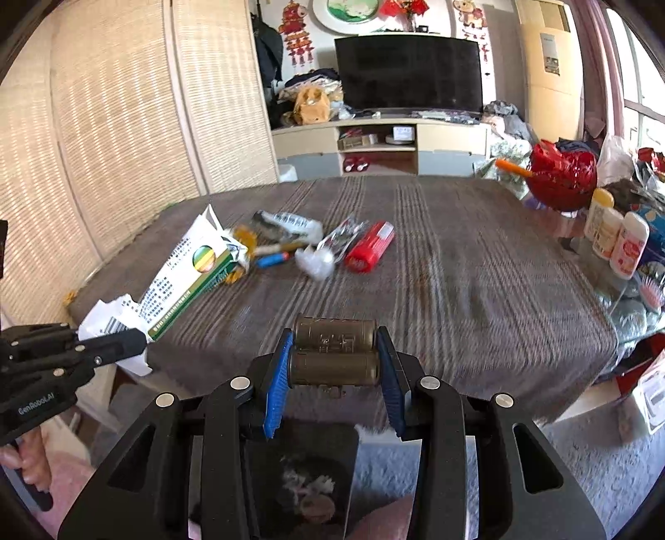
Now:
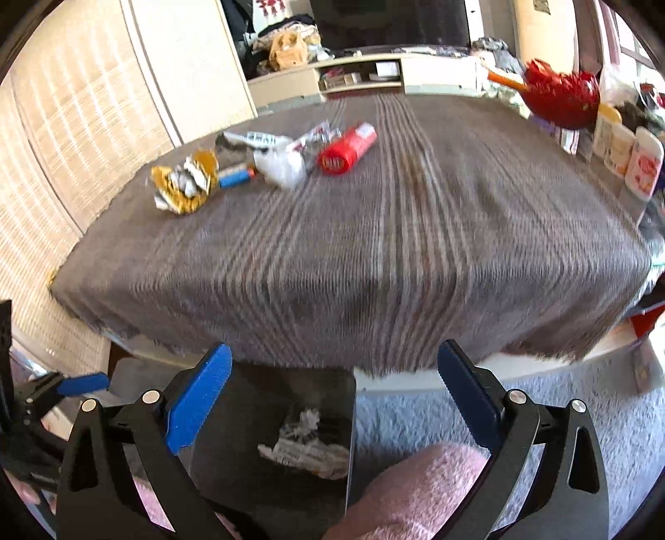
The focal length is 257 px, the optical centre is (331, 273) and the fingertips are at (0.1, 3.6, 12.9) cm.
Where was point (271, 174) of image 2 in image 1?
[307, 268]
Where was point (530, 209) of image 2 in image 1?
[510, 312]
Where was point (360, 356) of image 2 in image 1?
[364, 418]
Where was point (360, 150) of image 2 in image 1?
[380, 251]
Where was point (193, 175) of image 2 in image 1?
[235, 251]
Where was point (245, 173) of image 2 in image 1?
[279, 255]
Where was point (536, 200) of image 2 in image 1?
[518, 302]
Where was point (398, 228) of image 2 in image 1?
[406, 330]
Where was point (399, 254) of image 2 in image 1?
[404, 352]
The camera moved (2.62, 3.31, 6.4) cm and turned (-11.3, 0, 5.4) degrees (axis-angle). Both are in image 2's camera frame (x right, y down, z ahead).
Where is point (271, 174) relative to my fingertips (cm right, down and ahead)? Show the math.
In image 1: (307, 268)
Lens distortion: too large to triangulate
Estimated depth ≈ 21.5 cm
Right of the camera ≈ -5.5 cm
Down from the camera ≈ -8.9 cm
From the fingertips = (right, down, depth) − fingertips = (-5.5, -8.9, 21.5) − (0.1, 3.6, 12.9) = (-5.6, -12.5, 8.6) cm
Would the fingertips close on that exact spot? no
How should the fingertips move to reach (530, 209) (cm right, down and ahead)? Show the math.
In image 1: (510, 312)
Lens distortion: too large to triangulate
Estimated depth ≈ 16.1 cm
Right of the camera ≈ 16.5 cm
Down from the camera ≈ -5.3 cm
From the fingertips = (right, down, depth) − fingertips = (16.5, -5.3, 16.1) − (0.1, 3.6, 12.9) = (16.4, -8.9, 3.2) cm
Would the fingertips close on that exact spot? no
